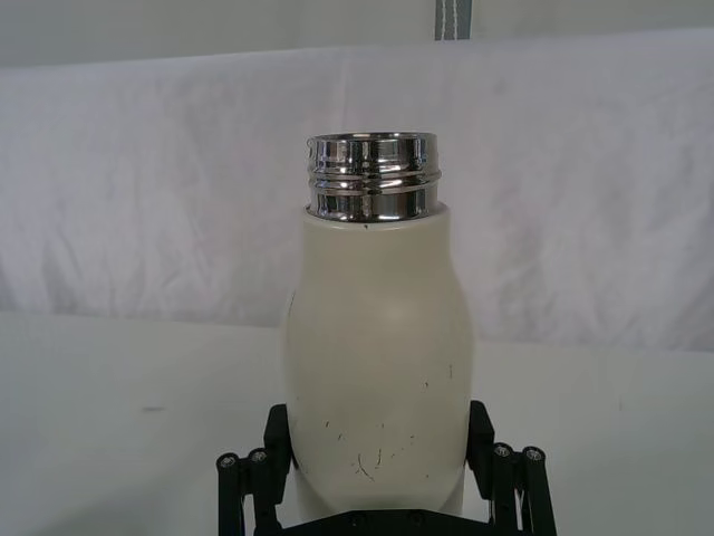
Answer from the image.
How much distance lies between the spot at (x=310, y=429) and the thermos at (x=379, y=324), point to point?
Approximately 45 mm.
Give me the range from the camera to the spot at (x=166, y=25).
741 mm or so.
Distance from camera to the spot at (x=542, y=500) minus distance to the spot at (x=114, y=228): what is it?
That's about -457 mm.
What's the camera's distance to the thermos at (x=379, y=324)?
Roughly 128 mm.
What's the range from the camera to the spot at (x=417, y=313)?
Estimated at 131 mm.
